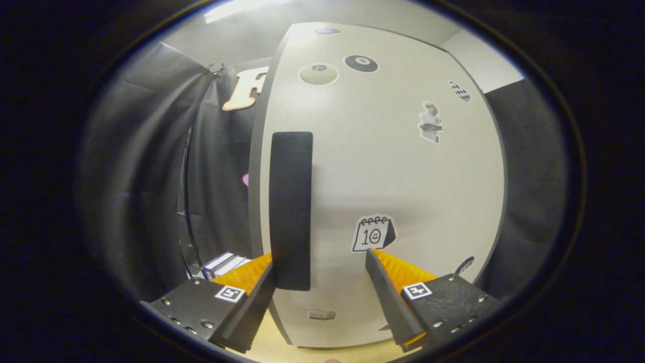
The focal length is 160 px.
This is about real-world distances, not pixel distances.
how far apart point 394,234 and point 313,124
A rough figure will do. Answer in a sentence.
It's about 15 centimetres.
Work out how far point 230,127 is from the camera's viewpoint. A rough figure will do. Tell me briefly.
Roughly 60 centimetres.
Along the viewing direction, how far away is point 456,237? A rough figure will do. Answer in a sentence.
I'd say 15 centimetres.
Camera distance of point 330,151? A rough figure will do. Tell me briefly.
Estimated at 14 centimetres.
